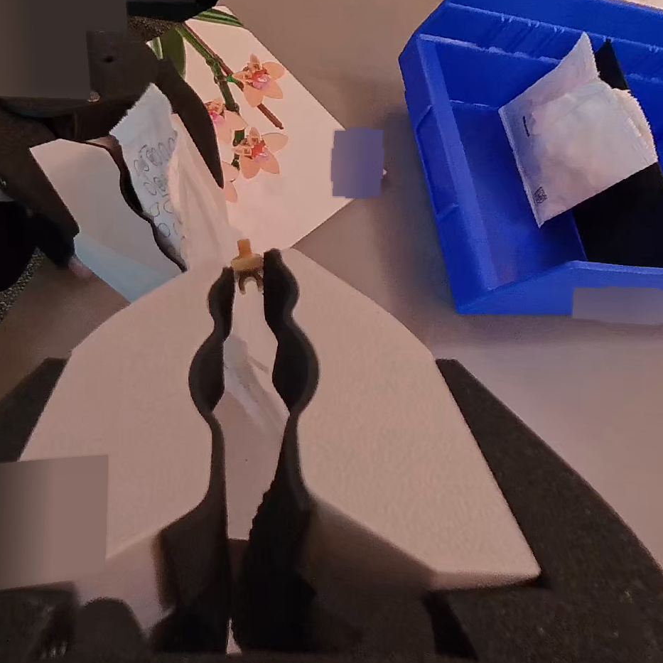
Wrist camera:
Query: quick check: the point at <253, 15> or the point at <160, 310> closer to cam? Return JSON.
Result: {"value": "point at <160, 310>"}
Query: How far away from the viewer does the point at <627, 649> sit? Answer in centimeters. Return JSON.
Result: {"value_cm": 6.3}
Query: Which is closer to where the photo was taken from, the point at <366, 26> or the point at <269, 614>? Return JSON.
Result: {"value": "point at <269, 614>"}
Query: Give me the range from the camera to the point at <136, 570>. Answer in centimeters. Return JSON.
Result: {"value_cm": 6.4}
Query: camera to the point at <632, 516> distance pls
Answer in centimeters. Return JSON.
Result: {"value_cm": 39.9}
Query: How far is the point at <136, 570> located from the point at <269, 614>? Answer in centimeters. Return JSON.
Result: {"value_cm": 24.0}
